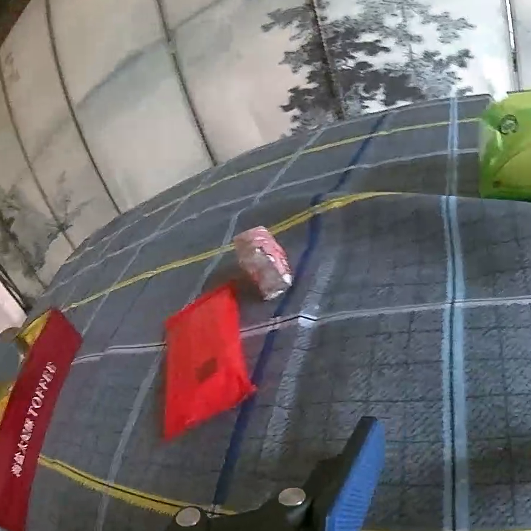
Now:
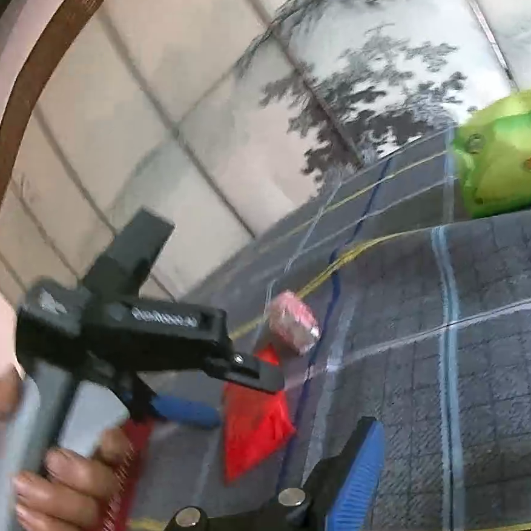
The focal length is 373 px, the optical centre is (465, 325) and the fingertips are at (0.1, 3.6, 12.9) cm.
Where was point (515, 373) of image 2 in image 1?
[530, 369]
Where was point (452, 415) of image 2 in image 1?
[456, 400]
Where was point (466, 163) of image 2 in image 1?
[496, 141]
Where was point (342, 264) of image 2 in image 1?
[326, 209]
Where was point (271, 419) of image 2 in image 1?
[225, 371]
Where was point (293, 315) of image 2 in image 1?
[267, 255]
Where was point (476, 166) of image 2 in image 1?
[506, 148]
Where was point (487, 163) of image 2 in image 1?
[520, 148]
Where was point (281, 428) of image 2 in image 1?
[237, 384]
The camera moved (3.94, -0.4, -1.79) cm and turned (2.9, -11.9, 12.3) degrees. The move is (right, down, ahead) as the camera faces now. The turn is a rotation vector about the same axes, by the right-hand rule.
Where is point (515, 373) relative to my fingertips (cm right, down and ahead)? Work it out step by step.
In image 1: (530, 369)
Lens distortion: small
With the camera's turn undone = (530, 369) rotated by (-2.9, 11.9, -12.3) degrees = (625, 367)
Disparity in x = 625 - 515 = 110 px
Pixels from centre = 625 - 465 = 160 px
Depth = (focal length * move right - pixels from centre * move ahead) / disparity = (373 * 3.94 - 160 * (-1.79)) / 110 = (1469.62 - (-286.4)) / 110 = 1756.02 / 110 = 16.0 cm
Right of the camera = (x - centre x) * depth / focal length = (515 - 465) * 16.0 / 373 = 2.1 cm
Down from the camera = (y - centre y) * depth / focal length = (373 - 325) * 16.0 / 373 = 2.1 cm
Offset = (right, down, depth) - fingertips = (2.1, 2.1, 16.0) - (0.1, 3.6, 12.9) = (2.0, -1.5, 3.1) cm
Between the fingers? no
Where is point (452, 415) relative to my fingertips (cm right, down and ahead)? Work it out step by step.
In image 1: (456, 400)
Lens distortion: small
With the camera's turn undone = (456, 400) rotated by (-2.9, 11.9, -12.3) degrees = (553, 413)
Disparity in x = 553 - 452 = 101 px
Pixels from centre = 553 - 465 = 88 px
Depth = (focal length * move right - pixels from centre * move ahead) / disparity = (373 * 3.94 - 88 * (-1.79)) / 101 = (1469.62 - (-157.52)) / 101 = 1627.14 / 101 = 16.1 cm
Right of the camera = (x - centre x) * depth / focal length = (452 - 465) * 16.1 / 373 = -0.6 cm
Down from the camera = (y - centre y) * depth / focal length = (415 - 325) * 16.1 / 373 = 3.9 cm
Offset = (right, down, depth) - fingertips = (-0.6, 3.9, 16.1) - (0.1, 3.6, 12.9) = (-0.7, 0.3, 3.2) cm
Between the fingers? no
